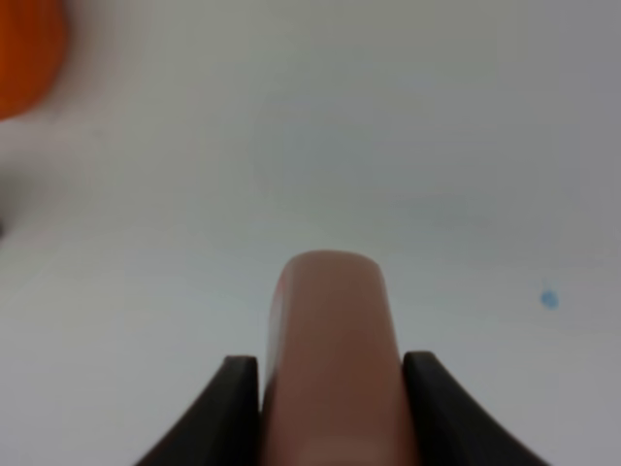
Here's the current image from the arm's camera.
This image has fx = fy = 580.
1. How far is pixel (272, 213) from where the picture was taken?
24.6 cm.
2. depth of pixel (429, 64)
Roughly 23.5 cm from the viewpoint.
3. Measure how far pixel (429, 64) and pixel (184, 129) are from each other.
I get 10.2 cm.
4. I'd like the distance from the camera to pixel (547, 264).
That's 25.0 cm.
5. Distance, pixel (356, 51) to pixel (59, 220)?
That's roughly 14.1 cm.
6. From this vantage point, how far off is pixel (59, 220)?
Roughly 24.7 cm from the viewpoint.
